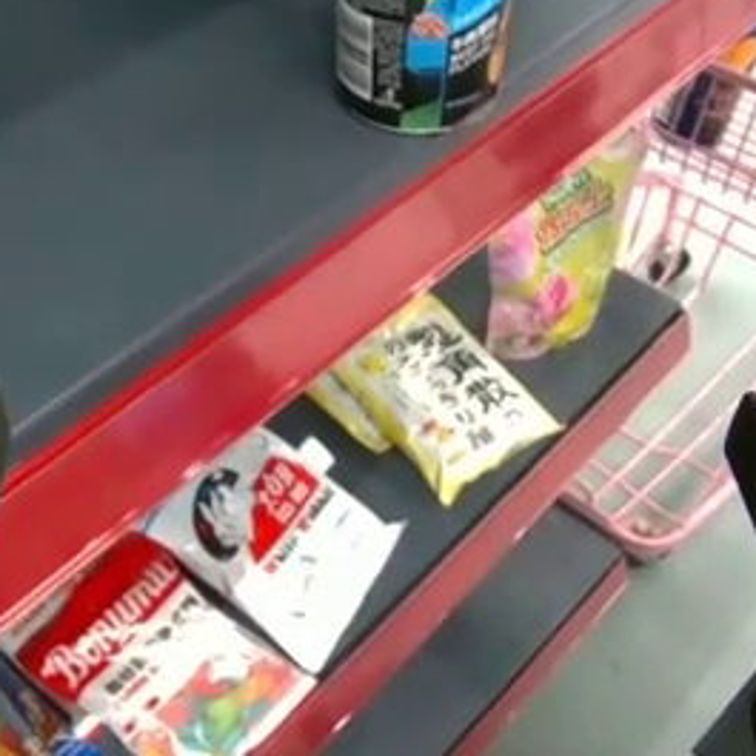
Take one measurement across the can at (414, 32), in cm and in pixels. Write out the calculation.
Real span: about 6.2 cm
Edges: (338, 31), (506, 35)
Span in pixels = sqrt((506 - 338)^2 + (35 - 31)^2) = 168 px
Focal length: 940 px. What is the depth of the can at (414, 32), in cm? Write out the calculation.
Distance from the camera = focal length * real span / span in pixels = 940 * 6.2 / 168 = 34.7 cm
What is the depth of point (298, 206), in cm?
33.3
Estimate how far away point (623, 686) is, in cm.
122.1
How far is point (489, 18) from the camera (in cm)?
33.3
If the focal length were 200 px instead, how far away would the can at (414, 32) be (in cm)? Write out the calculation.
Distance from the camera = focal length * real span / span in pixels = 200 * 6.2 / 168 = 7.4 cm
